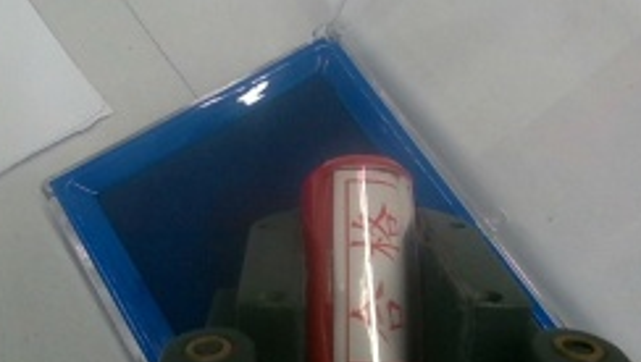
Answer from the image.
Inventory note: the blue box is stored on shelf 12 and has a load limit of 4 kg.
Query: How distant is the blue-lined box at x=185, y=208 from the red cylinder stamp at x=358, y=281? Tell me briefly.
Result: About 61mm, straight-line.
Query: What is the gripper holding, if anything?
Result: A red cylinder with a white label.
Query: Guess how far pixel x=513, y=38 is from the lens. Tell me briefly.
Result: It's about 182mm away.
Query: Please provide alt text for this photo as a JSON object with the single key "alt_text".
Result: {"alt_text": "A gripper with dark jaws holds a red cylinder with a white label bearing red characters above a blue box on a pale surface."}
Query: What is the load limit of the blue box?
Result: The load limit of the blue box is 4 kg.
Query: What's the range from the camera to pixel x=387, y=339? Tell me briefly.
Result: Pixel x=387, y=339 sits about 86mm away.
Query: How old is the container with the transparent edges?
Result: Cannot be determined from the photo.
Query: So how far away from us is the red cylinder stamp at x=358, y=281 in this picture? Tell me briefly.
Result: The depth is 90mm.
